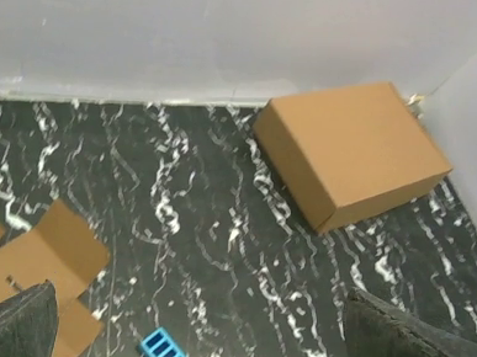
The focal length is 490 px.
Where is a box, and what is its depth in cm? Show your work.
Pixel: (350, 153)
Endpoints: (316, 91), (388, 208)
Size in the image = √((388 - 316)² + (208 - 91)²) = 137 px
Real size ≈ 20.2 cm
Distance from the camera = focal length · real size / size in the image = 490 · 20.2 / 137 = 72.2 cm
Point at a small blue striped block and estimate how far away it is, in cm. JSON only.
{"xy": [158, 347], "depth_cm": 50.0}
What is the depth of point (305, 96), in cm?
69.4
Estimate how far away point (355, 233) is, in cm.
69.1
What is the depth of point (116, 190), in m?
0.582
